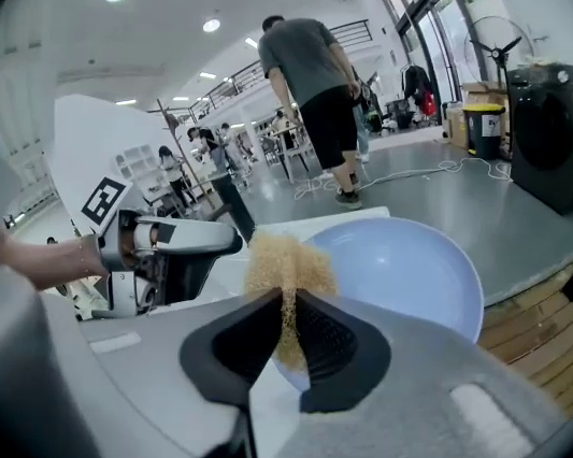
- Which is at less depth: the sponge at pixel [287, 263] or the plate at pixel [407, 263]?
- the sponge
- Estimate the camera's range to the surface at [246, 90]. Round it.
- 15 ft
- Relative to the surface at [415, 151], how far back does the surface at [224, 65] sit? Round it.
- 8 ft
